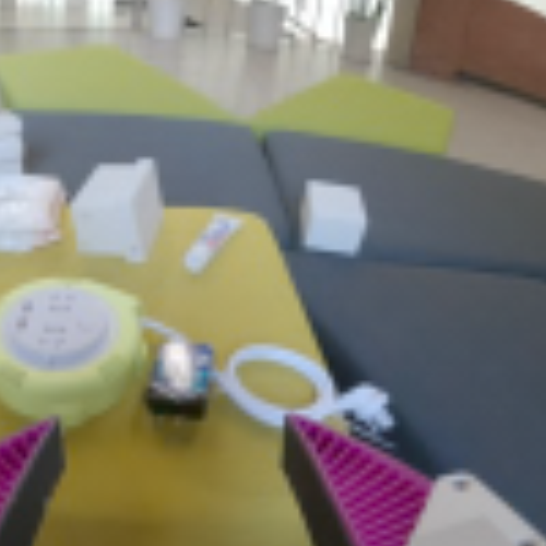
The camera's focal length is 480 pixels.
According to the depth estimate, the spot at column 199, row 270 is 51 cm from the camera.
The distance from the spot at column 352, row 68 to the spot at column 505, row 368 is 393 cm.
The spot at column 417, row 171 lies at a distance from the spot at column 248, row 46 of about 344 cm.
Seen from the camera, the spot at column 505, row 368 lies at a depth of 56 cm.
